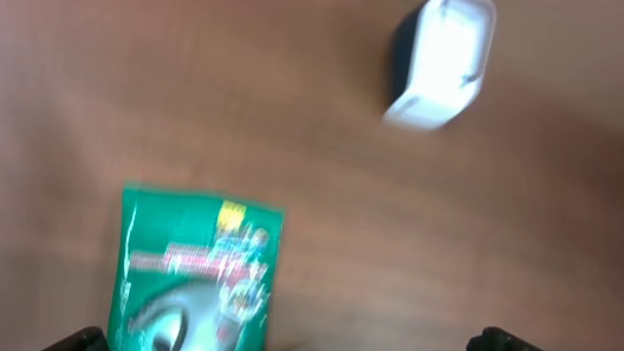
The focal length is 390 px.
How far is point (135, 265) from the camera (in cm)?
28.1
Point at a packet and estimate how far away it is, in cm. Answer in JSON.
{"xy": [197, 254], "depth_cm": 30.2}
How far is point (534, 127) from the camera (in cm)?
53.0
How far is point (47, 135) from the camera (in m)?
0.28
